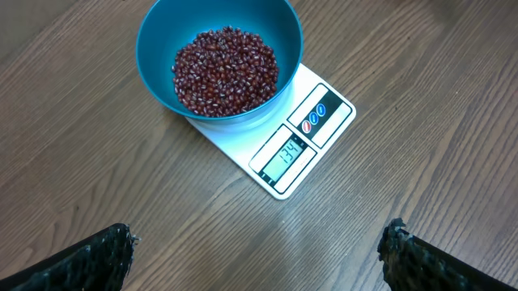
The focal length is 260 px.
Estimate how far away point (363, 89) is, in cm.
35.2
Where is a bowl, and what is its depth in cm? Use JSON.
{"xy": [176, 19], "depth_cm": 29.9}
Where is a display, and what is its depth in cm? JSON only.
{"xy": [285, 158], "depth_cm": 31.4}
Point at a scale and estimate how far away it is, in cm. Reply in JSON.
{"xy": [278, 144], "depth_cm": 31.6}
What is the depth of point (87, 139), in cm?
34.7
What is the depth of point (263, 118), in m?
0.310
